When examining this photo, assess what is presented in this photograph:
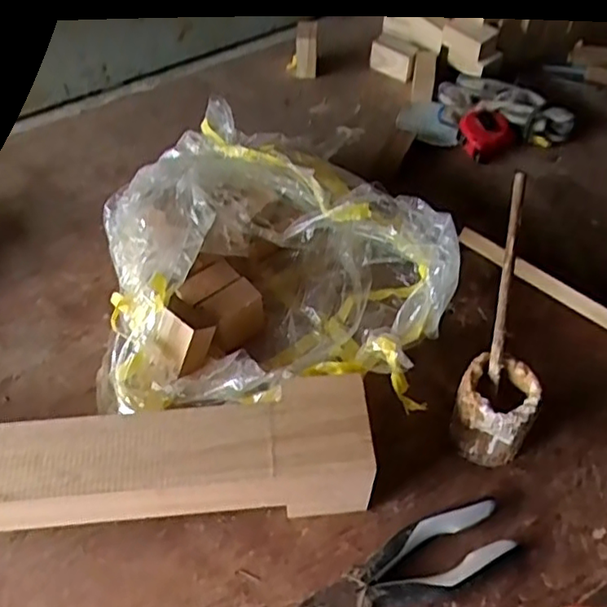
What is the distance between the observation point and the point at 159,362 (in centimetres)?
59.9

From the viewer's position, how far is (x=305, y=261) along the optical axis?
698mm

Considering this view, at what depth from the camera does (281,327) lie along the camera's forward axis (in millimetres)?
643

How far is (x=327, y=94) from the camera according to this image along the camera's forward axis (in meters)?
0.858

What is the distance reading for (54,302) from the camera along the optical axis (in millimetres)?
694

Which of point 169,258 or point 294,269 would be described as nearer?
point 169,258

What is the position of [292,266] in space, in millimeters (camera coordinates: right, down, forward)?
(-13, -42, 699)

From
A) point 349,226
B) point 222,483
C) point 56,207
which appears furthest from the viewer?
point 56,207

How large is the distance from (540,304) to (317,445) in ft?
1.023

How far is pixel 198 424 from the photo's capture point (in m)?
0.497

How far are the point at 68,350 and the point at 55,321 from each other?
0.143ft

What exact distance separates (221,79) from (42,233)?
32.0cm

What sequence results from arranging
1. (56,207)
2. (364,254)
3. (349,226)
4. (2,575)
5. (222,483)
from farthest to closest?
(56,207) > (364,254) > (349,226) > (2,575) > (222,483)

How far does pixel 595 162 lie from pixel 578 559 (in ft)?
1.506

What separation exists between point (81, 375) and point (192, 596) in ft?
0.806

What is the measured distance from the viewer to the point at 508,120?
0.778 m

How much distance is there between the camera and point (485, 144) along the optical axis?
0.745 metres

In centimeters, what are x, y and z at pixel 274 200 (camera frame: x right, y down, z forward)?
(-3.0, -10.5, 64.2)

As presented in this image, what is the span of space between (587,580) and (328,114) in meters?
0.613

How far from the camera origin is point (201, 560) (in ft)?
1.746

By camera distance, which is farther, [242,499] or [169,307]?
[169,307]

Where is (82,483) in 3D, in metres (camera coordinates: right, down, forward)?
(-0.164, 0.134, 0.469)
